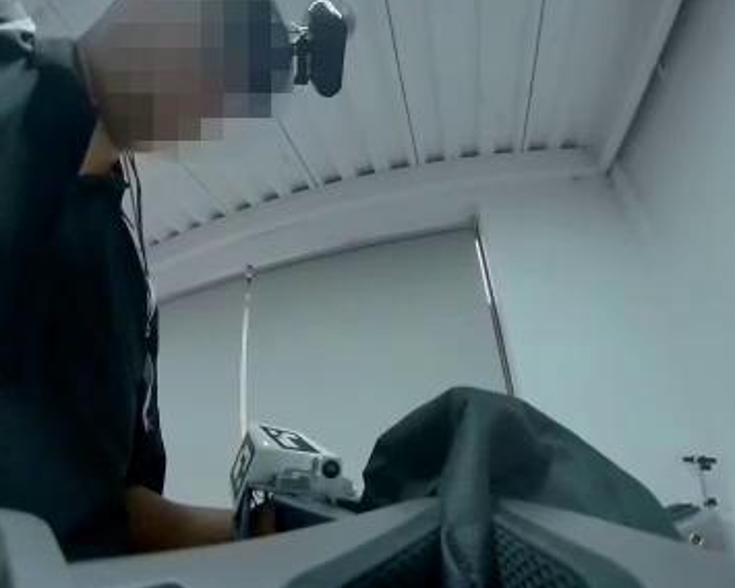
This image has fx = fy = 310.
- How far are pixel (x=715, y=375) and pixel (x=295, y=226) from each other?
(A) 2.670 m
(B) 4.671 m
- (A)
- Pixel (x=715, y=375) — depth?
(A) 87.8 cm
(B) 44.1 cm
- (A)
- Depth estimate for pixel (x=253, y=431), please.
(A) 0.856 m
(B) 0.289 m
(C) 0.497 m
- (B)
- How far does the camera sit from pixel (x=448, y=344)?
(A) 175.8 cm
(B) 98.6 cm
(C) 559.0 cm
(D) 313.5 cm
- (A)
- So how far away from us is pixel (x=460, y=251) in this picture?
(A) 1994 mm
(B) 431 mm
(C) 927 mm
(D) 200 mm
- (A)
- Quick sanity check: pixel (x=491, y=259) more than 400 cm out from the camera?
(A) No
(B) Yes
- (A)
